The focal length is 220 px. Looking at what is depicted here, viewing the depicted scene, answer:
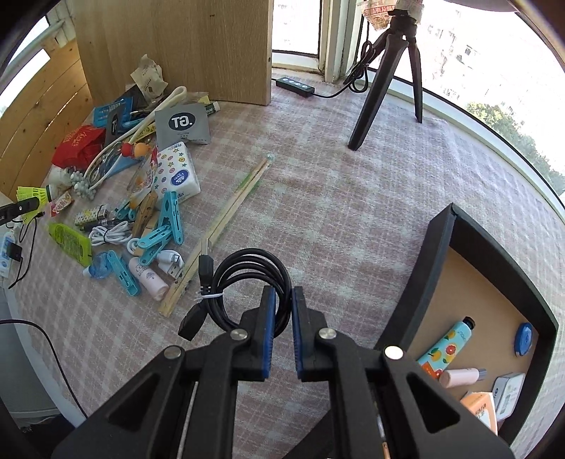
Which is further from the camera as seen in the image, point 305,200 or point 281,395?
point 305,200

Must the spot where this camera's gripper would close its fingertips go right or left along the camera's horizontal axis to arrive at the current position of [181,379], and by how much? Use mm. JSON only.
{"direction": "left", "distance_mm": 36}

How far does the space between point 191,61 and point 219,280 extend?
0.333 m

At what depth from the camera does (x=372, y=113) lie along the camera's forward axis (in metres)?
0.208

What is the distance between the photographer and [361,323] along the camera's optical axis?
0.176 meters

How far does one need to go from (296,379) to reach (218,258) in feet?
0.439

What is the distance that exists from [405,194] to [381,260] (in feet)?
0.295

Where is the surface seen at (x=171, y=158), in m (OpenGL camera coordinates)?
(-0.129, 0.089, -0.216)

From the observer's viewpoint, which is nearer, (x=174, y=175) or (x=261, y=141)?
(x=174, y=175)

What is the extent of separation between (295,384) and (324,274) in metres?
0.106

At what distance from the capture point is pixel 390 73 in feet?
0.551

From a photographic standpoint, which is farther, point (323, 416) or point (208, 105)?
point (208, 105)

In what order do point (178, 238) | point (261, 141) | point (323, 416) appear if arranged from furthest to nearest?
point (261, 141) > point (178, 238) > point (323, 416)

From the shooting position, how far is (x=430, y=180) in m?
0.228

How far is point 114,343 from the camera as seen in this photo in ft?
0.556

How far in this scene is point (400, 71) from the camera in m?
0.270

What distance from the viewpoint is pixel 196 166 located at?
9.63 inches

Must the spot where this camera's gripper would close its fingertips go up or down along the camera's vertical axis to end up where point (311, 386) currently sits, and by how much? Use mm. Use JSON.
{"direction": "down", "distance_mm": 98}

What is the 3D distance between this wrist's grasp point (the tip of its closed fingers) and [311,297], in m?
0.065

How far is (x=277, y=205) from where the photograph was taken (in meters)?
0.221

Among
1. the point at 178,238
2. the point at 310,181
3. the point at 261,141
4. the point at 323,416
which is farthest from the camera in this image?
the point at 261,141

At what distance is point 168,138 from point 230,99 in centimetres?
12.2

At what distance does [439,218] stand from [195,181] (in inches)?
10.17

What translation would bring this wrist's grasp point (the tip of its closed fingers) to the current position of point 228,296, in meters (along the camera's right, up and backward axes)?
(-0.051, -0.019, -0.059)

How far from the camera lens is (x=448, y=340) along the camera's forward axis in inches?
5.67

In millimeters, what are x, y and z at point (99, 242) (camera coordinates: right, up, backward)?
(-228, -9, -198)

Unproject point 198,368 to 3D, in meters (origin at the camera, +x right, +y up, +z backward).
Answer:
(-0.030, -0.047, -0.062)
